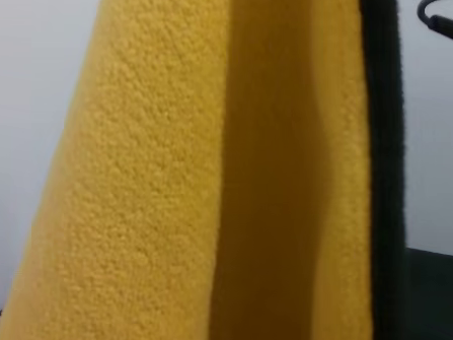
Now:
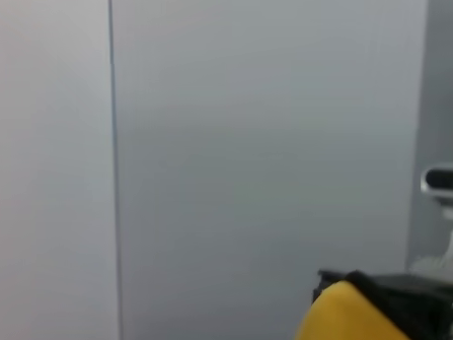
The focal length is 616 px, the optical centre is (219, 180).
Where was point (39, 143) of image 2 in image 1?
out of view
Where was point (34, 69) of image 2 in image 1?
out of view
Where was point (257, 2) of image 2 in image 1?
out of view
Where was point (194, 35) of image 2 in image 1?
out of view
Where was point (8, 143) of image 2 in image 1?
out of view
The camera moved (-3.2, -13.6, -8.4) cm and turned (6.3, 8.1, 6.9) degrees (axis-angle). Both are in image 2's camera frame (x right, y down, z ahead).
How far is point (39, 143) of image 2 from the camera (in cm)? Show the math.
Match in image 1: out of view, so can't triangulate
Estimated depth ≈ 67.0 cm
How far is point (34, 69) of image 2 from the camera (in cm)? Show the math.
Match in image 1: out of view, so can't triangulate
Estimated depth ≈ 65.2 cm
